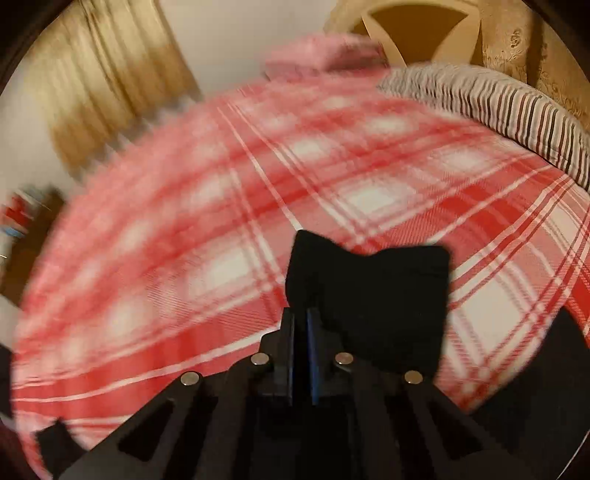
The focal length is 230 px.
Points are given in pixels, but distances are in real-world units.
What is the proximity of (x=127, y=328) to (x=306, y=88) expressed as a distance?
839mm

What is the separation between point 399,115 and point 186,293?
506 mm

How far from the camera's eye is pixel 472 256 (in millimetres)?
157

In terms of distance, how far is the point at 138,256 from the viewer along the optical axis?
30.5cm

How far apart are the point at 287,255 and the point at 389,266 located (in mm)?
101

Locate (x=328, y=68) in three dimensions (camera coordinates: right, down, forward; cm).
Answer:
(12.2, -73.3, 66.5)

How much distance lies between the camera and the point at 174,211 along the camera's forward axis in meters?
0.351

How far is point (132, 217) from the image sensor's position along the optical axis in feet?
1.303

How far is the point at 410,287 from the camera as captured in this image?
154 millimetres

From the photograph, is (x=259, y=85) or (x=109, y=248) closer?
(x=109, y=248)

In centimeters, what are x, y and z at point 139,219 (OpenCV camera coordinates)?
(-32.2, -7.0, 37.7)

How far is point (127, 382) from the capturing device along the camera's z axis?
0.175 metres

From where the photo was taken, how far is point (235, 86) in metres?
1.585

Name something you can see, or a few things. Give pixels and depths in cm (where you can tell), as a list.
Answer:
- striped pillow (498,110)
- black pants (368,295): 15.7 cm
- plaid cover (221,222): 29.5 cm

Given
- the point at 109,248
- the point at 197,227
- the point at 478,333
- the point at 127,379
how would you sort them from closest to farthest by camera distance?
1. the point at 478,333
2. the point at 127,379
3. the point at 197,227
4. the point at 109,248

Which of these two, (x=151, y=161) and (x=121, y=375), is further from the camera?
(x=151, y=161)

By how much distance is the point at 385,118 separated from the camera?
15.04 inches

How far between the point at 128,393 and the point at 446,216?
0.402m
